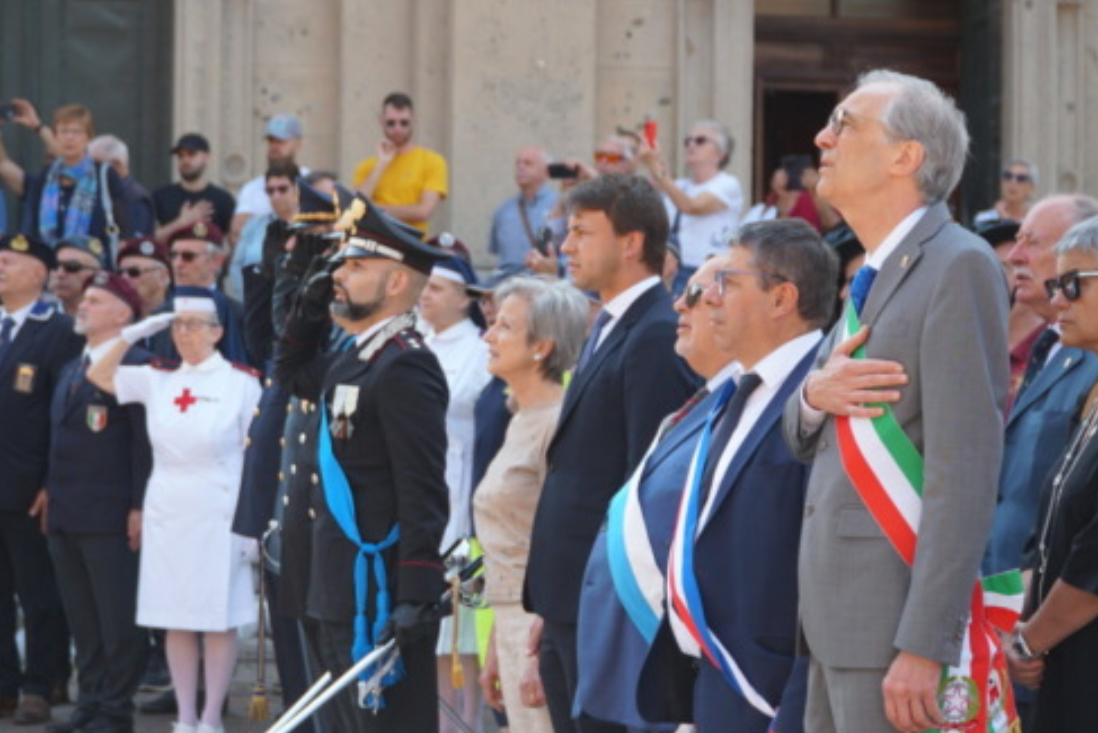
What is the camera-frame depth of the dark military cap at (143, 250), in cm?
1470.0
